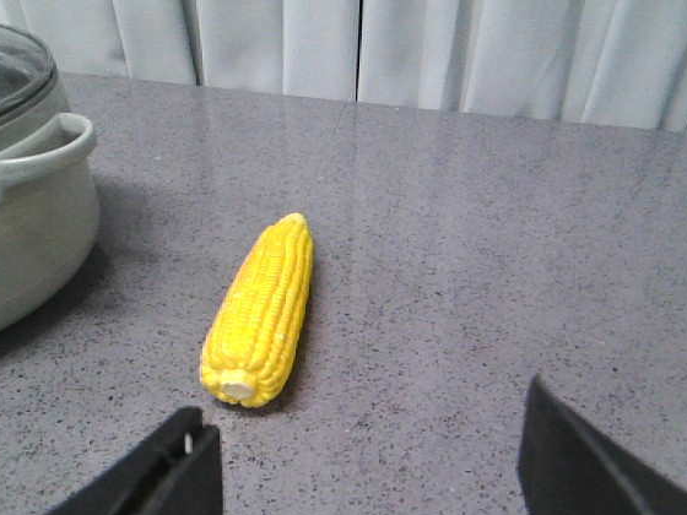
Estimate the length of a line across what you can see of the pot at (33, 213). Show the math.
True size ≈ 18.6 cm
Edge pixels: (33, 37), (33, 309)
Apparent size = 309 − 37 = 272 px
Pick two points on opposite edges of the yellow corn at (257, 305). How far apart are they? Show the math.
True size ≈ 4.7 cm
Edge pixels: (226, 295), (302, 321)
Apparent size = √((302 − 226)² + (321 − 295)²) = 80 px
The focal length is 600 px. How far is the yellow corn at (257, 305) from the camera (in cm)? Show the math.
Depth = focal length × true size / apparent size = 600 × 4.7 / 80 = 35.2 cm
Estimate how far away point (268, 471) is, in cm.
31.4
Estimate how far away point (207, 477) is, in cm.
10.8
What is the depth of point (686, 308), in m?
0.44
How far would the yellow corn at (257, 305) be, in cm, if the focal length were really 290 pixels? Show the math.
Depth = focal length × true size / apparent size = 290 × 4.7 / 80 = 17.0 cm
